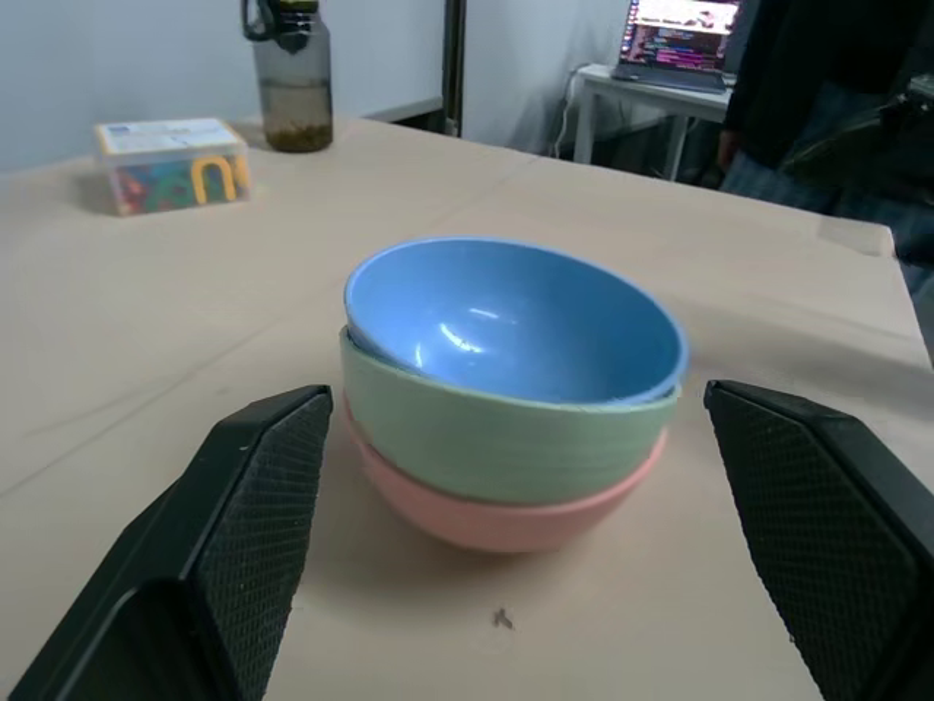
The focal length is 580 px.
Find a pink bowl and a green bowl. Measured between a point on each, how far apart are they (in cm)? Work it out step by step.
Pink bowl: at (483, 514), depth ≈ 19.6 cm
Green bowl: at (483, 438), depth ≈ 18.1 cm
Gap across the image ≈ 2.8 cm
Depth gap = 19.6 - 18.1 = 1.5 cm
Total distance = √(gap across the image² + depth gap²) = √(2.8² + 1.5²) = 3.2 cm
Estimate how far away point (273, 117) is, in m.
0.667
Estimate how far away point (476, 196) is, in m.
0.601
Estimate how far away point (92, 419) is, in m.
0.296
